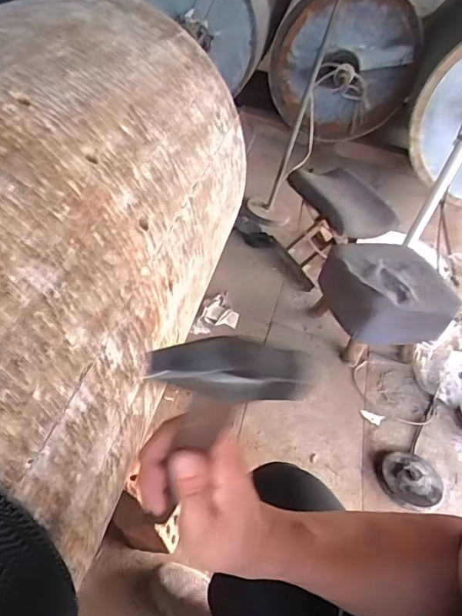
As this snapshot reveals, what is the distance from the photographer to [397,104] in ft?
7.652

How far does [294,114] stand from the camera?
2335 mm

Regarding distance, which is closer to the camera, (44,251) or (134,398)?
(44,251)

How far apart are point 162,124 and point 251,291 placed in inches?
34.59

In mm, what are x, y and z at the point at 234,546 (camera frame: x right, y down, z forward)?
(3, 168, 330)

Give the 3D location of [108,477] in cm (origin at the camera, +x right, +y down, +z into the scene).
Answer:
(-12.5, 17.3, 47.2)

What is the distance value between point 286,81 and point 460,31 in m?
0.666

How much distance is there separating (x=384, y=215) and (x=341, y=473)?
32.18 inches

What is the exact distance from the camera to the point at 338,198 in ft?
5.117

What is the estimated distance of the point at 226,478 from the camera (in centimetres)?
31.7

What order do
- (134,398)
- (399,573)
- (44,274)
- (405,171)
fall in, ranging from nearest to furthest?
1. (399,573)
2. (44,274)
3. (134,398)
4. (405,171)

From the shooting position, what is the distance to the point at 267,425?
1172 millimetres

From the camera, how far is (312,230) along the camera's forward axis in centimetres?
172.4

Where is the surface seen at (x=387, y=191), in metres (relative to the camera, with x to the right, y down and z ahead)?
(0.655, -0.483, 2.232)

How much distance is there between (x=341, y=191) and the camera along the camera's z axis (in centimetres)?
158.0

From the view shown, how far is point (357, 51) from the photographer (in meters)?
2.075

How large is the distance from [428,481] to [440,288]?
0.524 metres

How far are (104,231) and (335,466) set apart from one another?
0.855 metres

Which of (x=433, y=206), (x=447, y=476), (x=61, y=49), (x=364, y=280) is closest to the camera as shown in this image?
(x=61, y=49)

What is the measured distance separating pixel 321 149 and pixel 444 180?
0.779 meters

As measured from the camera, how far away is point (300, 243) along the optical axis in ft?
5.677

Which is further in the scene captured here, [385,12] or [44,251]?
[385,12]

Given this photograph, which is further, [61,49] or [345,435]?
[345,435]
